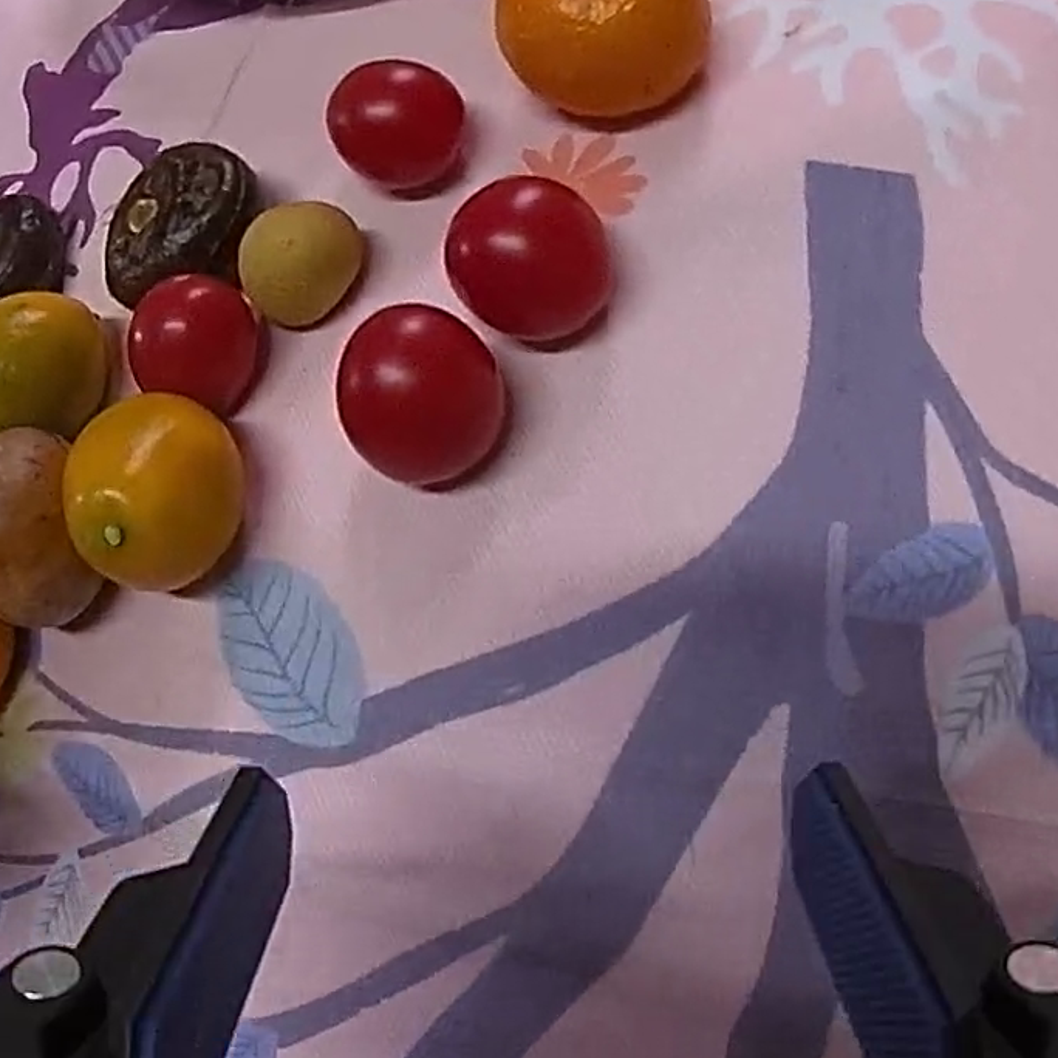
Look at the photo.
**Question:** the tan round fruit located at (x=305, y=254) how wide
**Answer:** 1 in

